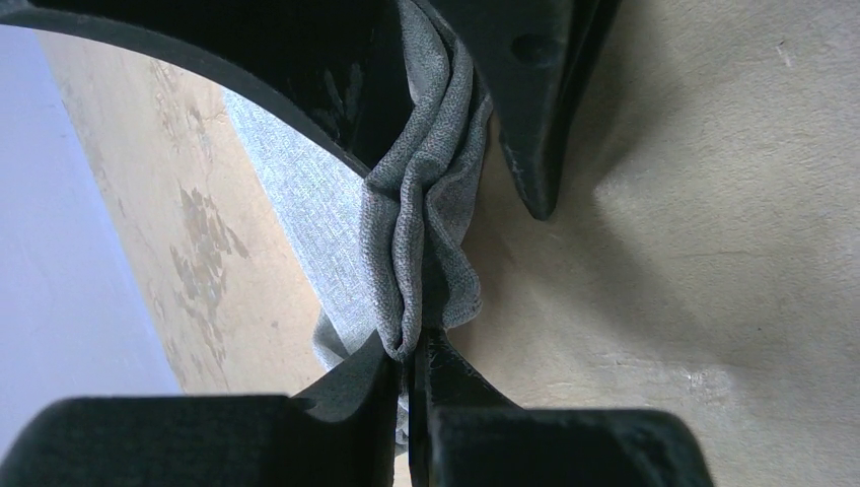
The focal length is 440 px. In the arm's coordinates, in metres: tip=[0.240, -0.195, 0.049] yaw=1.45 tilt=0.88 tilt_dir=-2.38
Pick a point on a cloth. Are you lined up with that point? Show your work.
Cloth: at (374, 228)
Going straight down, the gripper lands at: (483, 288)
Gap right in the image: about 0.006 m, ignoring height (the point only appears left of the landing spot because of the viewpoint)
Gap up in the image: about 0.038 m
Image right, in the arm's axes = (cos(yaw), sin(yaw)) = (cos(1.45), sin(1.45)) = (0.121, 0.993)
Image up, in the arm's axes = (-sin(yaw), cos(yaw)) = (-0.993, 0.121)
Move = gap right * image right + gap up * image up = 0.006 * (0.121, 0.993) + 0.038 * (-0.993, 0.121) = (-0.037, 0.011) m
Target = tip + move = (0.240, -0.195) + (-0.037, 0.011) = (0.203, -0.184) m
Length of the move = sqrt((-0.037)^2 + 0.011^2) = 0.039 m
Lined up (within 0.02 m)? 0.039 >= 0.02, so no
